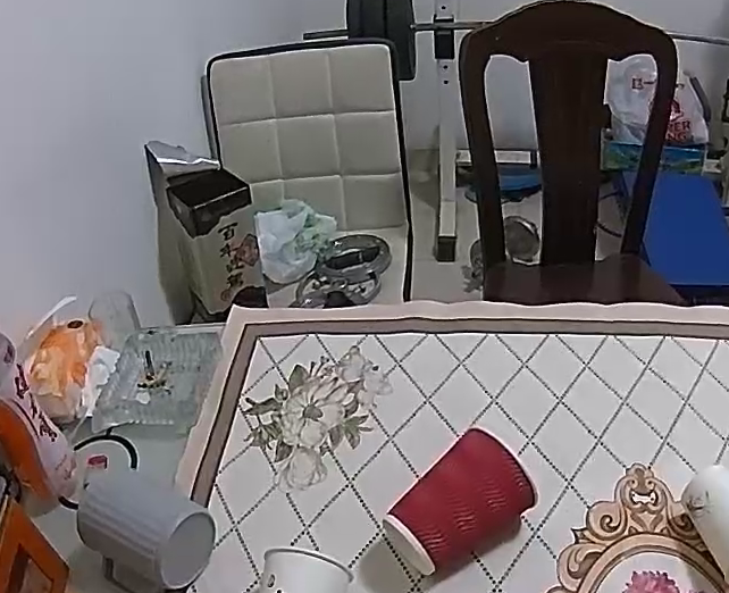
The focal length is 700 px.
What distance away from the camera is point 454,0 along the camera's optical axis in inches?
79.39

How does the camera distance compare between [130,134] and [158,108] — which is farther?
[158,108]

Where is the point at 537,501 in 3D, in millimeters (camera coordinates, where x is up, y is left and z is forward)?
(-167, -145, 550)

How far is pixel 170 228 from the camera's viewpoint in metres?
1.264

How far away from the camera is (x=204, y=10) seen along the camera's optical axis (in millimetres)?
1456

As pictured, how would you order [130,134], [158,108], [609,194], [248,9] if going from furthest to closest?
[609,194]
[248,9]
[158,108]
[130,134]

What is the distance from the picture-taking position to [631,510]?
1.895 feet

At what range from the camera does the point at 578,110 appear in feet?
4.209

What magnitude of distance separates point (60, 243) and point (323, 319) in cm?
40.6

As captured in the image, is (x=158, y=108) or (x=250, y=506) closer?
(x=250, y=506)

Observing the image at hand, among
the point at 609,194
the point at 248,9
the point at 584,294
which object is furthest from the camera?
the point at 609,194

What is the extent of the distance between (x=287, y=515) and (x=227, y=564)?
0.239ft

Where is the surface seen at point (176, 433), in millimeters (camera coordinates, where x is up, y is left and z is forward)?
(-142, 203, 721)

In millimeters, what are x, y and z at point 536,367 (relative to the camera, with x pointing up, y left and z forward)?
(-73, -185, 736)

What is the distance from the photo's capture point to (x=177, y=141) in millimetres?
1338

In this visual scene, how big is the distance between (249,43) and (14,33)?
1.048 metres

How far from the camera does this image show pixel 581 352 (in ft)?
2.446

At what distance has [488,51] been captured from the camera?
124.1 centimetres

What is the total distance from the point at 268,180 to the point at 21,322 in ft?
2.639

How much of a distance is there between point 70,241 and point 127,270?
0.622 ft

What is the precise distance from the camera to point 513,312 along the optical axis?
0.811 meters

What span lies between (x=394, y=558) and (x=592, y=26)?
106.4cm

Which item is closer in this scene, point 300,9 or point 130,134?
point 130,134
